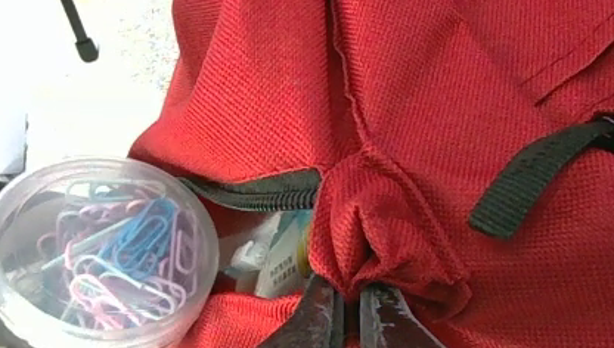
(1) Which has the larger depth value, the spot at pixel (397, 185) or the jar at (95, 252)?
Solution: The jar at (95, 252).
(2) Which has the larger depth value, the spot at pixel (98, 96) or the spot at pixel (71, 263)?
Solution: The spot at pixel (98, 96).
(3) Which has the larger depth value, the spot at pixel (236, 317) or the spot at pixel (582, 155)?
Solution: The spot at pixel (236, 317).
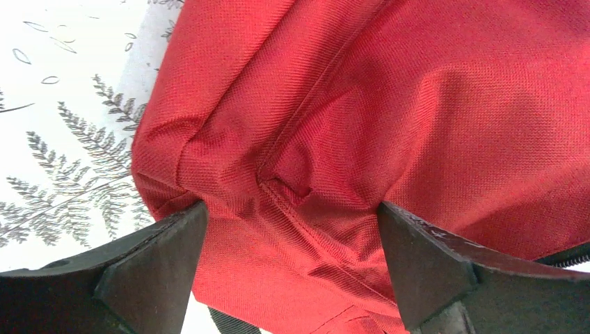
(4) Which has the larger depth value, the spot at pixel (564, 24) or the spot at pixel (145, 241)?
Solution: The spot at pixel (564, 24).
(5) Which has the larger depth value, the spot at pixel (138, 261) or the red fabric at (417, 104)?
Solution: The red fabric at (417, 104).
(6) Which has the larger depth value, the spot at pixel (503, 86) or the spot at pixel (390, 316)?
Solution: The spot at pixel (390, 316).
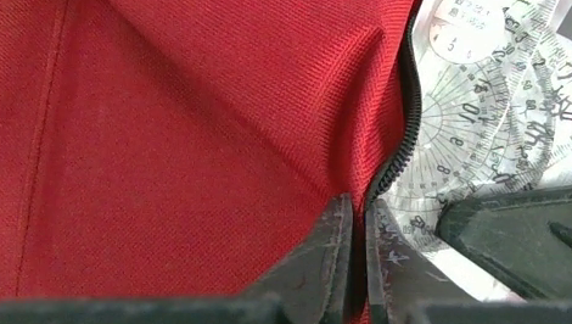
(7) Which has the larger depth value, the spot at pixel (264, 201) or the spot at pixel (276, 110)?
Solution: The spot at pixel (264, 201).
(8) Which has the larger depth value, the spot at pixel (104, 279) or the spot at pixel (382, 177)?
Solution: The spot at pixel (104, 279).
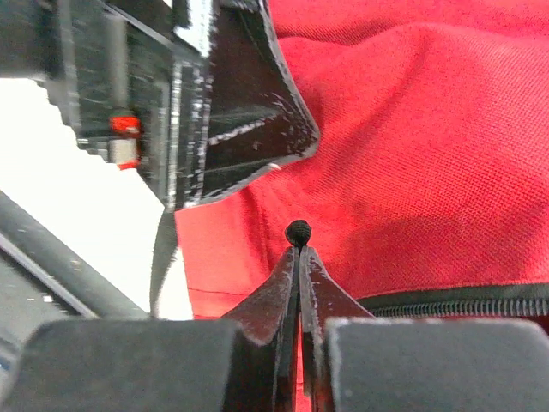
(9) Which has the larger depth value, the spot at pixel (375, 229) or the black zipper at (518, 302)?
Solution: The spot at pixel (375, 229).
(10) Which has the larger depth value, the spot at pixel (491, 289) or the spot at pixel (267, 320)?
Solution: The spot at pixel (491, 289).
